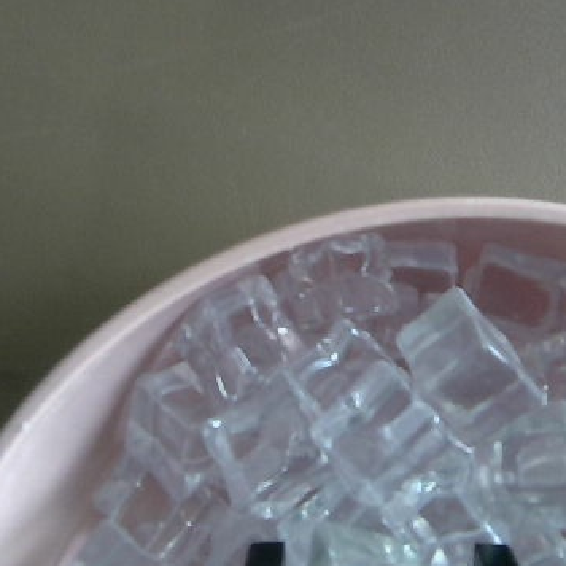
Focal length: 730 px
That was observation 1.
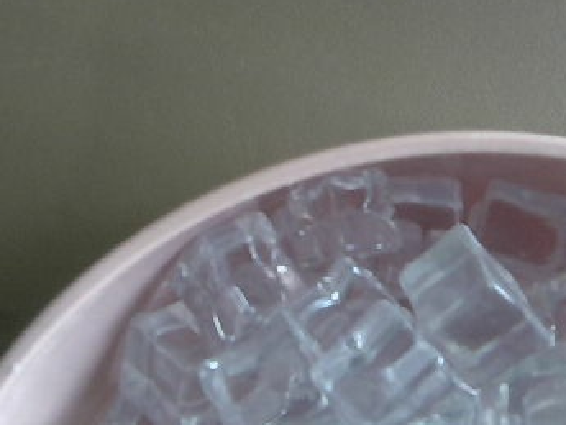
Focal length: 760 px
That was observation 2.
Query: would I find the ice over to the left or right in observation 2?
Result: right
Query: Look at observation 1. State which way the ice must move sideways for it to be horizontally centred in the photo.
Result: left
